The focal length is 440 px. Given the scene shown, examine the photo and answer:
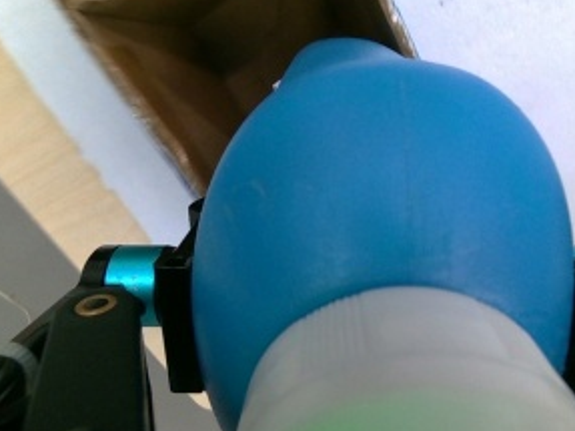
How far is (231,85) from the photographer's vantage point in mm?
313

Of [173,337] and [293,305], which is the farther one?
[173,337]

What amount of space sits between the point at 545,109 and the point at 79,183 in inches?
13.90

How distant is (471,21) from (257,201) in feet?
0.911

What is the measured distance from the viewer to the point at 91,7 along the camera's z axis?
17.8 centimetres

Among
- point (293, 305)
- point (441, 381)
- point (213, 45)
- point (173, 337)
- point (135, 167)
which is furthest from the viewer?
point (135, 167)

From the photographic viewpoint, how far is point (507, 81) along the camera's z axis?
0.978 ft

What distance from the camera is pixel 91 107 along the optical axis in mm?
321

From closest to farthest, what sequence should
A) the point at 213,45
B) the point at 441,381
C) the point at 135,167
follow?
1. the point at 441,381
2. the point at 213,45
3. the point at 135,167

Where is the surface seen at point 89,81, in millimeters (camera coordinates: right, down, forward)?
(-140, -95, 315)

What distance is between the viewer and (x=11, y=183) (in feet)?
1.137

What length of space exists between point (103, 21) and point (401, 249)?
0.582 feet

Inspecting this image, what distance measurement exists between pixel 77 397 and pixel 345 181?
52 millimetres

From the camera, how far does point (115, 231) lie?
1.157 feet

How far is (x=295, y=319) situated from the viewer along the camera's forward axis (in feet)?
0.239

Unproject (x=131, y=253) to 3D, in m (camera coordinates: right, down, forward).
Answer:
(-0.036, 0.009, 0.102)

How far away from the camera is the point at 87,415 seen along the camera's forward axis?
0.059 m

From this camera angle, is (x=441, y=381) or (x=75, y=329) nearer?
(x=441, y=381)

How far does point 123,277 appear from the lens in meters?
0.097

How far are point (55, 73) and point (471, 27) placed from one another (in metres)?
0.293

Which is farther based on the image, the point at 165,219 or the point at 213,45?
the point at 165,219

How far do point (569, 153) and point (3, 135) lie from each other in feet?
1.392

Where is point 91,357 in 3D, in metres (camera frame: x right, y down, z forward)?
(-0.031, 0.022, 0.070)
